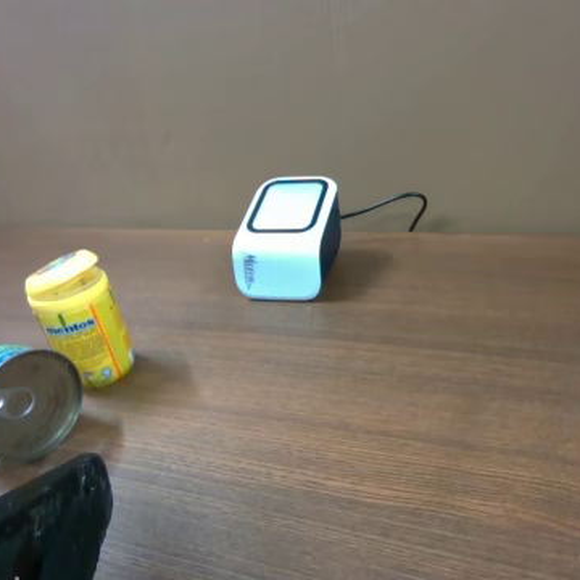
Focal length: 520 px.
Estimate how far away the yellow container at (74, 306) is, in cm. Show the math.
Physical size ≈ 10.4 cm
Edges: (54, 262), (112, 382)
Apparent size = sqrt((112 - 54)^2 + (382 - 262)^2) = 133 px
Distance = focal length * physical size / apparent size = 520 * 10.4 / 133 = 40.7 cm
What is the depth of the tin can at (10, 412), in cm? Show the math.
Physical size ≈ 7.3 cm
Edges: (2, 457), (23, 346)
Apparent size = sqrt((23 - 2)^2 + (457 - 346)^2) = 113 px
Distance = focal length * physical size / apparent size = 520 * 7.3 / 113 = 33.6 cm
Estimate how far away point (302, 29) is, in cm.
56.8
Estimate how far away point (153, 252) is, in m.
0.66
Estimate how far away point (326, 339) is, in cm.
45.1
